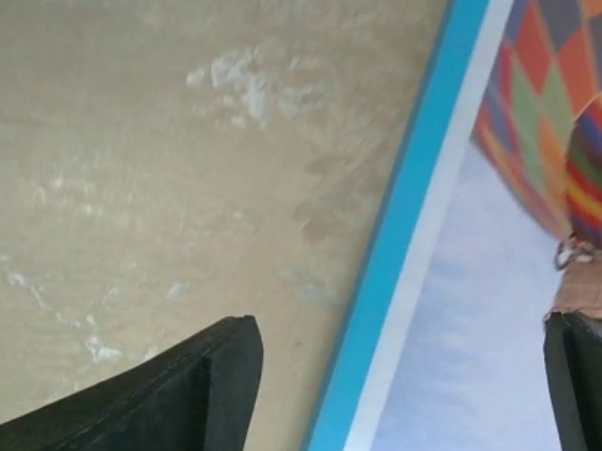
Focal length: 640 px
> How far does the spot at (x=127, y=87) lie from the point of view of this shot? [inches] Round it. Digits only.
14
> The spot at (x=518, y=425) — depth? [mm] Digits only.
391
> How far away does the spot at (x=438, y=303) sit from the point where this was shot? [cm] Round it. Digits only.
39
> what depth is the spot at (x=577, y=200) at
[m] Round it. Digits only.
0.40
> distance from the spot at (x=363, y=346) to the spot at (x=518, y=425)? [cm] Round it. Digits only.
12
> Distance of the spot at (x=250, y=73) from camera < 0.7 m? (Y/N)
Y
